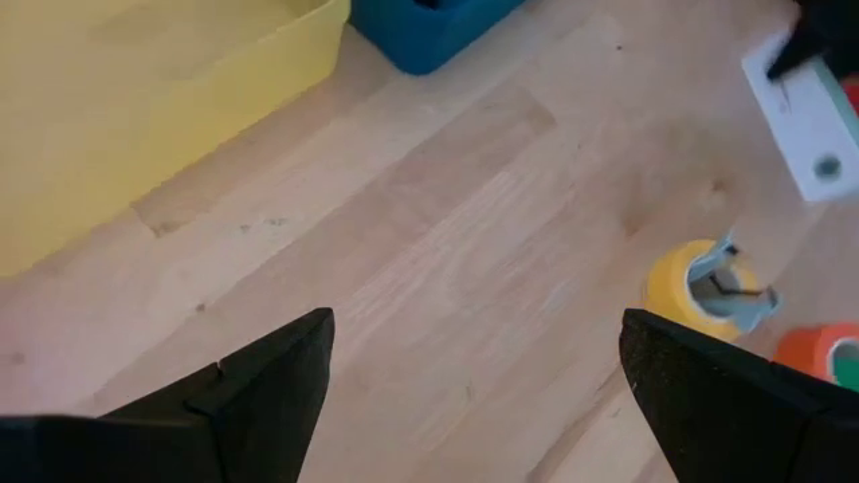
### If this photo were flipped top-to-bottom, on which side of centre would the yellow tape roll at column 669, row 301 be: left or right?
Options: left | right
right

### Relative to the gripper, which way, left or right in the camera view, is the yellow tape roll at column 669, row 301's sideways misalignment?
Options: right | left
right

